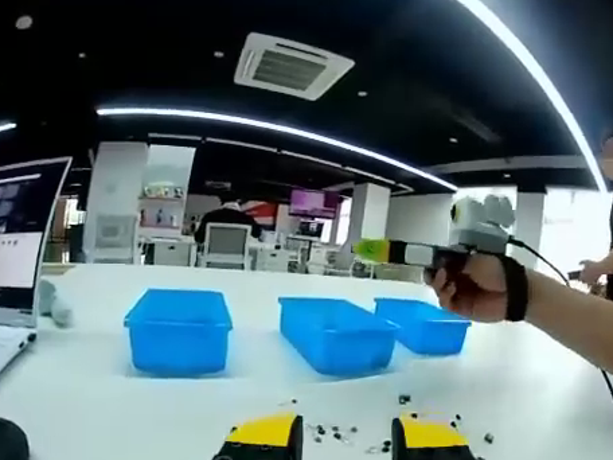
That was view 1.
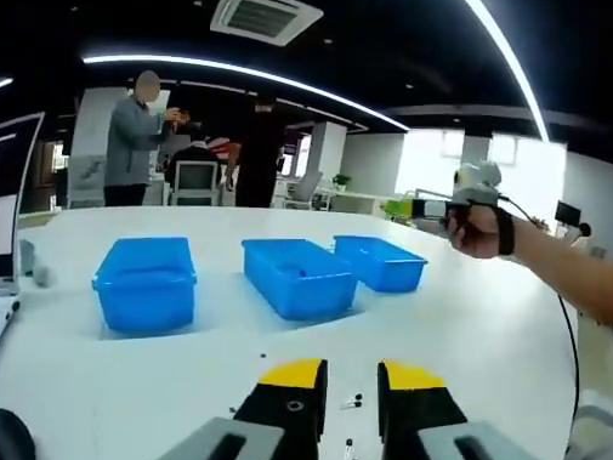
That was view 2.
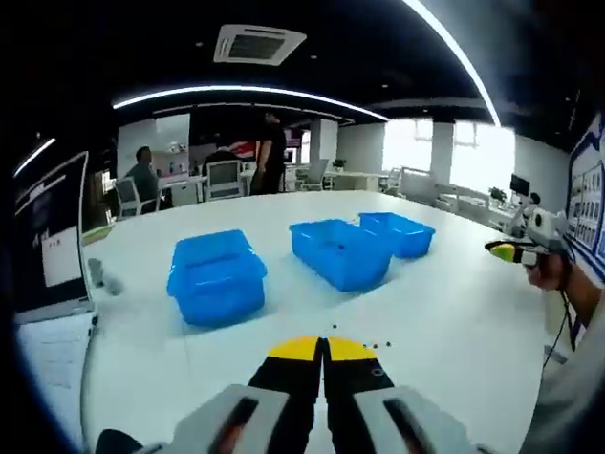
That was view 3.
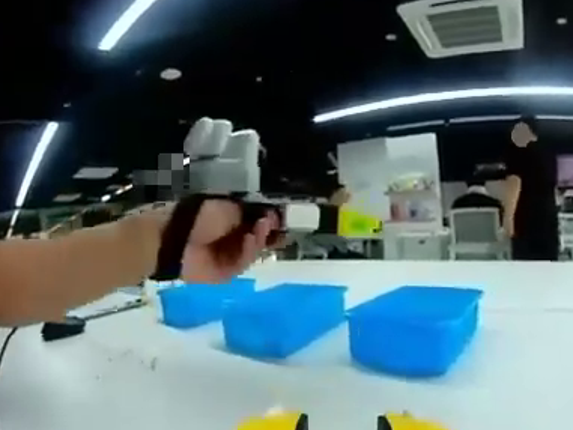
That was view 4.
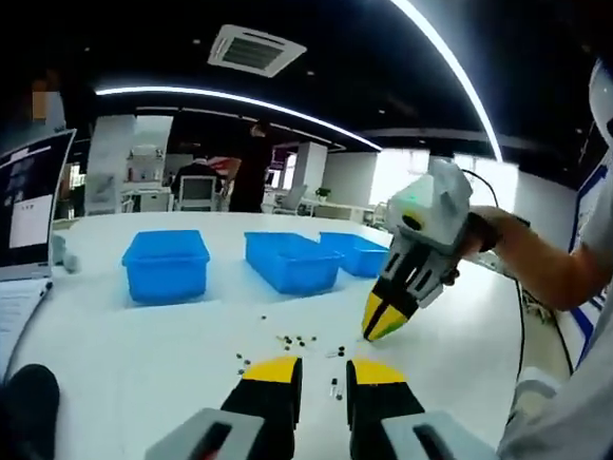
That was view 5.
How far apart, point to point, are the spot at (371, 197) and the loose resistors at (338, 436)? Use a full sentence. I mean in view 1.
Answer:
The segment joining the spot at (371, 197) and the loose resistors at (338, 436) has a length of 5.24 m.
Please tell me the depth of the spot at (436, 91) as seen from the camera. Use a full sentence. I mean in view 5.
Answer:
The camera is separated from the spot at (436, 91) by 2.19 m.
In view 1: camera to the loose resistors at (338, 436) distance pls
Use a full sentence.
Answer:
The z-distance from the camera to the loose resistors at (338, 436) is 0.18 m.
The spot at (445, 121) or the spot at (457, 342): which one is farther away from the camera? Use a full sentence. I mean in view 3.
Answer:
As for the spot at (445, 121) and the spot at (457, 342), the farther away is the spot at (445, 121).
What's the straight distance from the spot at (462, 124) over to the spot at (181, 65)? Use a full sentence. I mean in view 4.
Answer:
Measured point to point, the spot at (462, 124) and the spot at (181, 65) are 4.05 m apart.
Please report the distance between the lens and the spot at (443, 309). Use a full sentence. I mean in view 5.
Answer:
The spot at (443, 309) sits 0.32 m from the camera.
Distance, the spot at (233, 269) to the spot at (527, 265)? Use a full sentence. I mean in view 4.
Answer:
The spot at (233, 269) and the spot at (527, 265) sit about 0.91 m from each other.
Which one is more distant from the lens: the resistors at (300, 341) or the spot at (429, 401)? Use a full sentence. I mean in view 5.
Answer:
As for the resistors at (300, 341) and the spot at (429, 401), the farther away is the resistors at (300, 341).
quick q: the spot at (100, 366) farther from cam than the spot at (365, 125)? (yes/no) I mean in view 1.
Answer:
no
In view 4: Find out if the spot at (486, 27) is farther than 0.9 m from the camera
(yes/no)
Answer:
yes
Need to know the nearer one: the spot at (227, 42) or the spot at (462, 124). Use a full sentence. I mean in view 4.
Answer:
Of the spot at (227, 42) and the spot at (462, 124), nearest the camera position is the spot at (227, 42).
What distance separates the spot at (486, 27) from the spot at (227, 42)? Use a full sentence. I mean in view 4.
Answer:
A straight line from the spot at (486, 27) to the spot at (227, 42) would be 2.21 m long.
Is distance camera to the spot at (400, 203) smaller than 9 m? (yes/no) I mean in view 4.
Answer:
yes
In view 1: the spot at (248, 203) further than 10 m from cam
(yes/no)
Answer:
no
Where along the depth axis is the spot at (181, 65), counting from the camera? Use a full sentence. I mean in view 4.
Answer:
Relative to the camera, the spot at (181, 65) sits at a depth of 2.93 m.
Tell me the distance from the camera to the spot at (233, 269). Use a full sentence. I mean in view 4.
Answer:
The spot at (233, 269) sits 0.28 m from the camera.
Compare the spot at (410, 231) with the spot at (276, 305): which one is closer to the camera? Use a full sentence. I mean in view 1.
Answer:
Between the spot at (276, 305) and the spot at (410, 231), the nearer to the camera turns out to be the spot at (276, 305).
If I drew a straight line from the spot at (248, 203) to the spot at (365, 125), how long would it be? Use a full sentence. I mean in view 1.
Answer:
The vector from the spot at (248, 203) to the spot at (365, 125) has a length of 2.56 m.
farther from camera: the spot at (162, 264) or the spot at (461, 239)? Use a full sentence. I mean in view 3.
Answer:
When the spot at (162, 264) and the spot at (461, 239) are compared by camera distance, the farther is the spot at (461, 239).
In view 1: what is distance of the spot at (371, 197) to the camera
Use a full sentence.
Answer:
The spot at (371, 197) is at a depth of 5.22 m.
